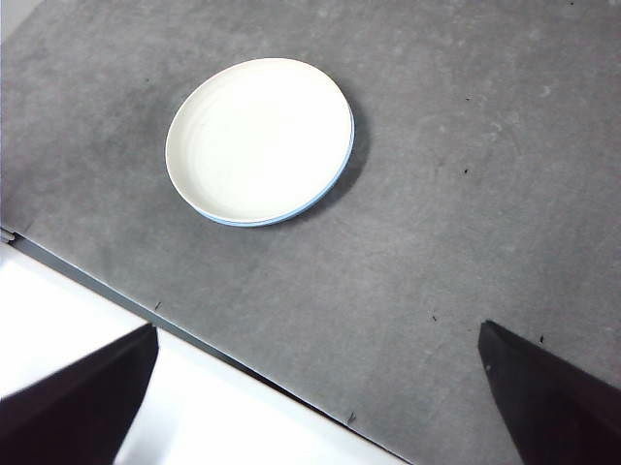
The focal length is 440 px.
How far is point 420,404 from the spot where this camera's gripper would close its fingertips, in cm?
25.9

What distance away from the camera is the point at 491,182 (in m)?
0.409

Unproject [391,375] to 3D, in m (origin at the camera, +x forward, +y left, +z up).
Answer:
(0.359, -0.060, -0.119)

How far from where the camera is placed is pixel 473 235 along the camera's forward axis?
39.2cm

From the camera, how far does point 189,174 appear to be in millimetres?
482

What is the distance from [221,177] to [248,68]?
0.470 ft

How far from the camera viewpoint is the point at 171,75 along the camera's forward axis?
0.581 metres

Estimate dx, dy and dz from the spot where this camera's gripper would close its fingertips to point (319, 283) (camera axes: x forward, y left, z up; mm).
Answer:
(284, 0, -19)

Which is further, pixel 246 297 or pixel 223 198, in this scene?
pixel 223 198

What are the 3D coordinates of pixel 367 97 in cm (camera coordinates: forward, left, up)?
(48.8, -5.5, 14.9)

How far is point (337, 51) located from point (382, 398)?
39.5 cm

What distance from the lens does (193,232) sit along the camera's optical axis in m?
0.468

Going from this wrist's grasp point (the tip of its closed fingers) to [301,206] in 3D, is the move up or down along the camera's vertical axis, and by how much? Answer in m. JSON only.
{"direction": "up", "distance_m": 0.053}

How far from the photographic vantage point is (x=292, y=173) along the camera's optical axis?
45.6cm

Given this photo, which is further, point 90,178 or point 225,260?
point 90,178

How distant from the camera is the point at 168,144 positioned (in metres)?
0.493

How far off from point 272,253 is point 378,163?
0.466 feet

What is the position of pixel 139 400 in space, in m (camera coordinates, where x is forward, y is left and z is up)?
(0.113, 0.046, -0.044)

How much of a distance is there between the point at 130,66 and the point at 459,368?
565 mm

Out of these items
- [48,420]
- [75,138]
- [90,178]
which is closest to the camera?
[48,420]

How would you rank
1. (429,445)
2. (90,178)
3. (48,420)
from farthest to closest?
(90,178) > (429,445) > (48,420)

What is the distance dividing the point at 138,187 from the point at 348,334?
305 millimetres

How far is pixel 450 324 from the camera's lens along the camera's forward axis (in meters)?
0.365

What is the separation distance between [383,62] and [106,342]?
42.2 cm

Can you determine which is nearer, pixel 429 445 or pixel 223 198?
pixel 429 445

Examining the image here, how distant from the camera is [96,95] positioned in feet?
1.961

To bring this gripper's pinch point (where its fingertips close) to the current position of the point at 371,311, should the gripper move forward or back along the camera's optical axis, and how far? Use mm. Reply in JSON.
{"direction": "forward", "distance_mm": 262}
